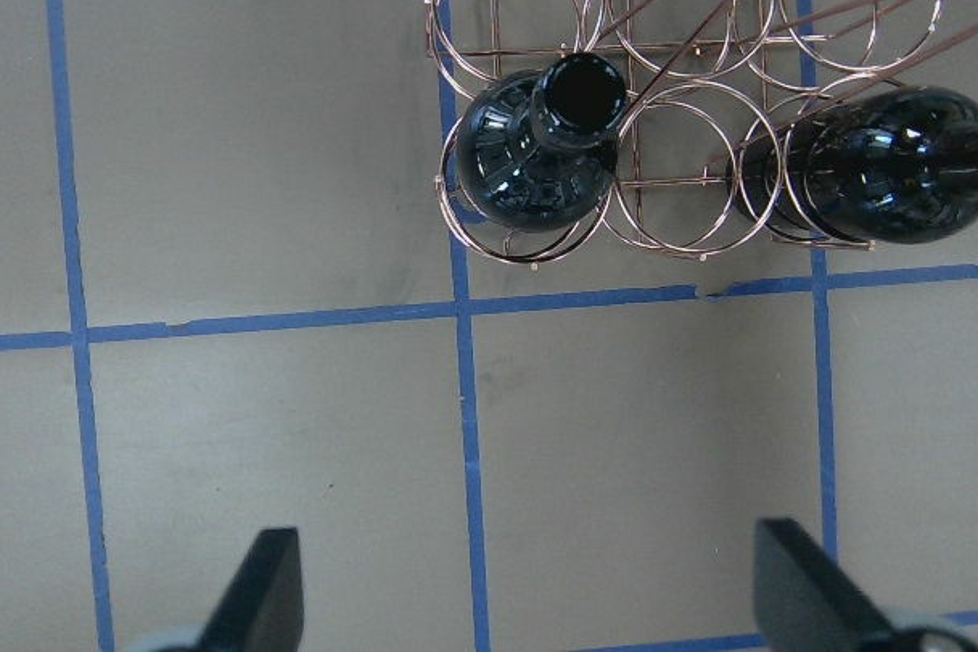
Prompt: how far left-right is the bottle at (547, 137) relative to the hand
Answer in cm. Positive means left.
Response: -1.4

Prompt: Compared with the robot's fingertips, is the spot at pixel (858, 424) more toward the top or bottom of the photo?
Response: top

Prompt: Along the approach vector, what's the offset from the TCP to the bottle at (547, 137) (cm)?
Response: 9.1

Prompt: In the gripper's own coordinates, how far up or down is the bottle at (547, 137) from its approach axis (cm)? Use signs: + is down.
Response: -9.2

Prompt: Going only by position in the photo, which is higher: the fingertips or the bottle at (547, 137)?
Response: the bottle at (547, 137)

